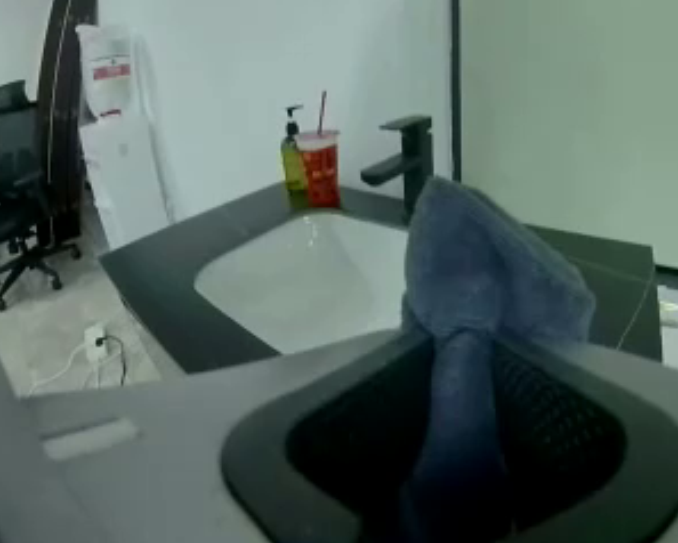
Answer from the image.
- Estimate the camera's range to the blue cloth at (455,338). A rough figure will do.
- 10 cm.
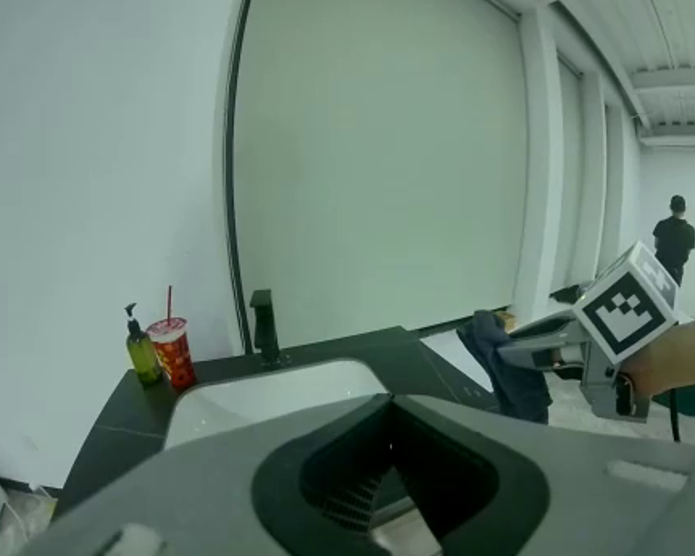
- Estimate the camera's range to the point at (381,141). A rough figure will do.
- 84 cm.
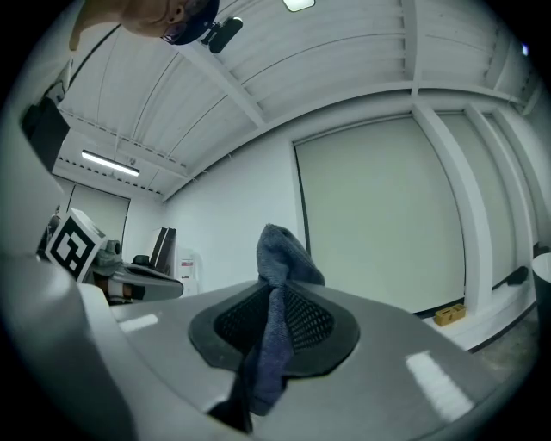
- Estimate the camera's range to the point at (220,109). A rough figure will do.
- 115 cm.
